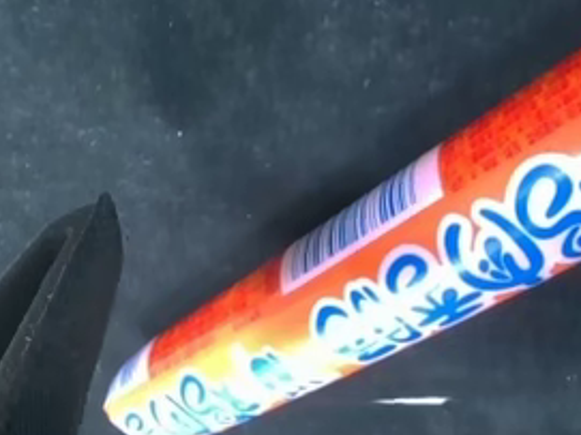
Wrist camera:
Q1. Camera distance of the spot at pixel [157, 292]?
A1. 16.7cm.

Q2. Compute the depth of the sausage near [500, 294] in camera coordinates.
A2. 11.1cm.

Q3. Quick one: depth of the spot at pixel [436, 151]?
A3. 11.4cm.

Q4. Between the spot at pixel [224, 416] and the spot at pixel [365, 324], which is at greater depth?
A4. The spot at pixel [224, 416].

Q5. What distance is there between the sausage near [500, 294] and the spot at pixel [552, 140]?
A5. 2.8cm.

